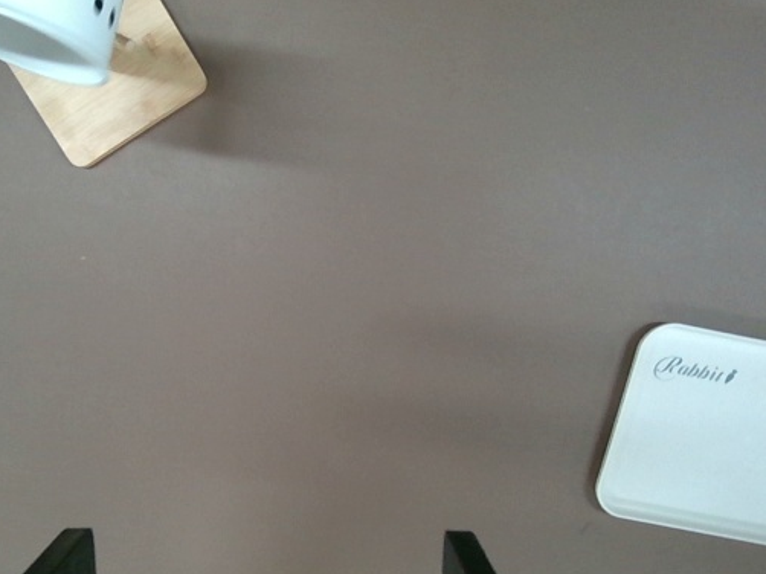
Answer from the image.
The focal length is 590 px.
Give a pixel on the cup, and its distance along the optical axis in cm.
(26,22), 30.9 cm

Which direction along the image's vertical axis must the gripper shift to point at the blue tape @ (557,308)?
not found

